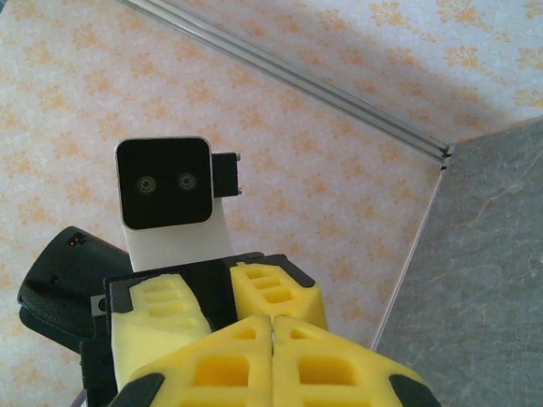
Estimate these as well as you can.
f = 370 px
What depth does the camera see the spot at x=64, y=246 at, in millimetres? ~223 mm.
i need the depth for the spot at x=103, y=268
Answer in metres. ~0.226 m.
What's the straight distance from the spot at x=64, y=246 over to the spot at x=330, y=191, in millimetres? ~625 mm.
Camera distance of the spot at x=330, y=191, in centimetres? ~79.2 cm.
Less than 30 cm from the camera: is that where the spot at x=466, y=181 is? No.
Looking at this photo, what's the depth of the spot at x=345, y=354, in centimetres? ~7.1 cm.
